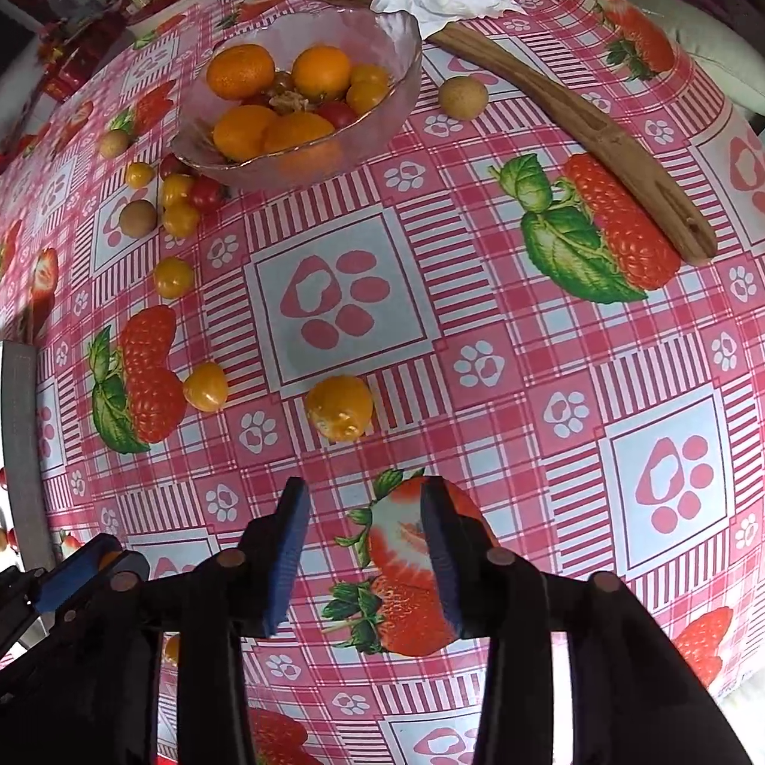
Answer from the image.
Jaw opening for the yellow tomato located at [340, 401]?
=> 2.6 centimetres
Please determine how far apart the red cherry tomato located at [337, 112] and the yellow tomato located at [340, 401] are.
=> 13.9 centimetres
